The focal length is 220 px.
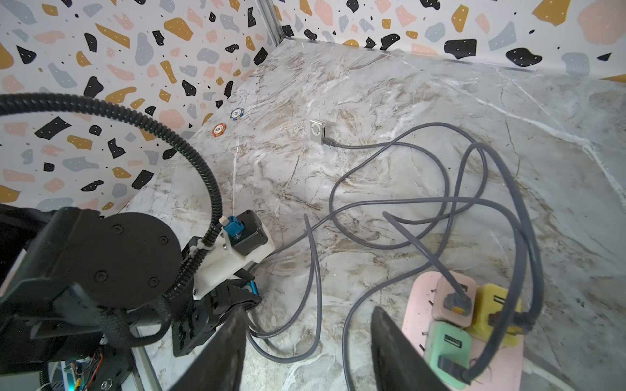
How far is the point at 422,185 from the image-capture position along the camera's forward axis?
0.329 m

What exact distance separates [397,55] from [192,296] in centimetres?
56.0

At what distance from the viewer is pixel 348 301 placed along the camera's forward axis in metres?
0.287

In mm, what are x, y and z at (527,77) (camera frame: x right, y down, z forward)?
(360, -179, 359)

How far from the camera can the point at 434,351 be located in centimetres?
18.0

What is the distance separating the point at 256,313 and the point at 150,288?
0.682 ft

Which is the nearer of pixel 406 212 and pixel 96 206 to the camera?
pixel 406 212

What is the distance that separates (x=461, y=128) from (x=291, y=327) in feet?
1.254

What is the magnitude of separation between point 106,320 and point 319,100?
18.66 inches

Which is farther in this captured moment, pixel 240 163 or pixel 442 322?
pixel 240 163

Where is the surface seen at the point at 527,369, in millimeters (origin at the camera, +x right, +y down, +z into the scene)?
(212, 158, 212)

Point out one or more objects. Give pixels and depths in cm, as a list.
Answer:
- green charger [447,341]: 18.0 cm
- silver player [318,130]: 41.2 cm
- yellow charger [491,297]: 18.5 cm
- orange chip [218,129]: 56.1 cm
- blue chip [237,114]: 56.5 cm
- beige charger [442,296]: 19.9 cm

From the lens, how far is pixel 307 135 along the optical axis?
1.486 ft

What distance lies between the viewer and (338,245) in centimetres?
32.5

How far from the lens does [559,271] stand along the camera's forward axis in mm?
237

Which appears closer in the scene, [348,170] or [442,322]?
[442,322]

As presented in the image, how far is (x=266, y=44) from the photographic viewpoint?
71.3 centimetres

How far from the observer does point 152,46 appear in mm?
518
